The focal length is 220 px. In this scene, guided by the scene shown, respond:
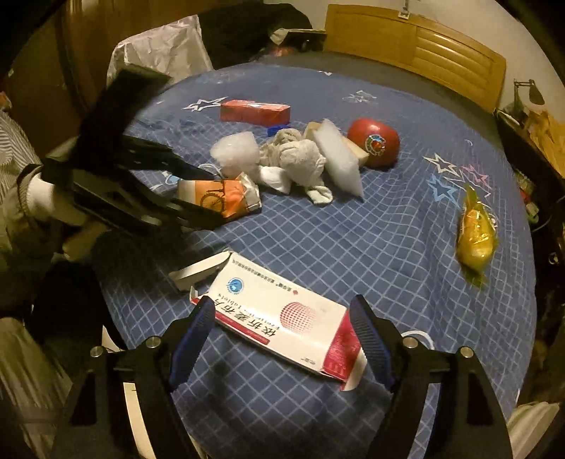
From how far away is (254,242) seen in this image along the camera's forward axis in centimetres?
21.7

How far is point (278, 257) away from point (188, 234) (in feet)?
0.342

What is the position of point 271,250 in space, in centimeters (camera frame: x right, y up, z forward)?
(-1.1, -0.9, 21.1)

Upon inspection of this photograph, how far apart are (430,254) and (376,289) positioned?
83 millimetres

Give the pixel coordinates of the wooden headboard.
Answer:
[424, 46]

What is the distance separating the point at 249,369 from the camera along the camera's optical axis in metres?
0.140

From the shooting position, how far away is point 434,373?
0.186 feet

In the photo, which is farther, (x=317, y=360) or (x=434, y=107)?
(x=434, y=107)

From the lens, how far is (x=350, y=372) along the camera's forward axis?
5.09 inches

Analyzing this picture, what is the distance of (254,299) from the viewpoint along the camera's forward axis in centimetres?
16.6

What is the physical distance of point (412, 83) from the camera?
77.9cm

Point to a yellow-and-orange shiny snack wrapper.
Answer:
[475,230]

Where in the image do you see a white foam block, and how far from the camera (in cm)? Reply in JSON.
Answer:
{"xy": [341, 159], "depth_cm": 23.2}

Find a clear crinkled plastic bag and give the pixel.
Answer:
(235, 154)

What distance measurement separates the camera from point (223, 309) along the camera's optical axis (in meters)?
0.161

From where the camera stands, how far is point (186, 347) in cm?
7.9

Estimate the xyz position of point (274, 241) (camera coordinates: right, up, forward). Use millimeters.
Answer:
(-8, 0, 217)

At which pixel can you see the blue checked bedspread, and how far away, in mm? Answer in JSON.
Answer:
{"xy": [353, 240], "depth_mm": 212}

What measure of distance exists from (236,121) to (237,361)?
396 millimetres

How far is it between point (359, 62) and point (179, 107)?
1201mm

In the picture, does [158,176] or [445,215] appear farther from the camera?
[158,176]

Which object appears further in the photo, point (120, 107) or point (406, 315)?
point (406, 315)

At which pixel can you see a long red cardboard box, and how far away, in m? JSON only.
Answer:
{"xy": [256, 111], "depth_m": 0.344}
